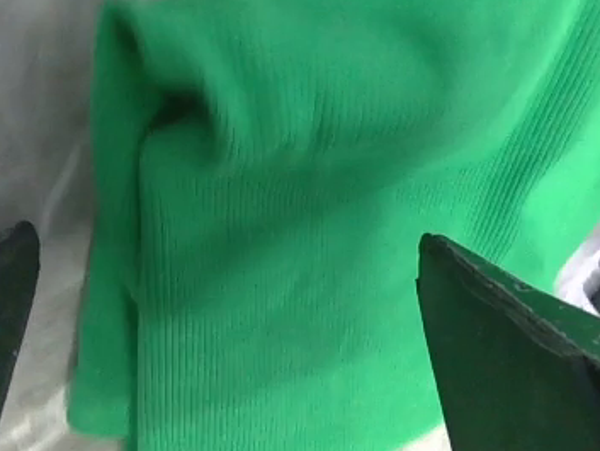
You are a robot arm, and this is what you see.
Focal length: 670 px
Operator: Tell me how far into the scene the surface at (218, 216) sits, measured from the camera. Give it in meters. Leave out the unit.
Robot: 0.153
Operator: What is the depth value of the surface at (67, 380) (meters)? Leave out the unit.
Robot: 0.179
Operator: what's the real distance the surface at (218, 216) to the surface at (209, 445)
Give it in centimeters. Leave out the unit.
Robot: 7.5
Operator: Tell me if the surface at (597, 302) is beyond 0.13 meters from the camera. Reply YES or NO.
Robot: YES
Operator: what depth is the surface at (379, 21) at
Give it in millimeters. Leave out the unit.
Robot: 143
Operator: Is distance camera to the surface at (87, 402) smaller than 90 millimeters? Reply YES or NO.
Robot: NO
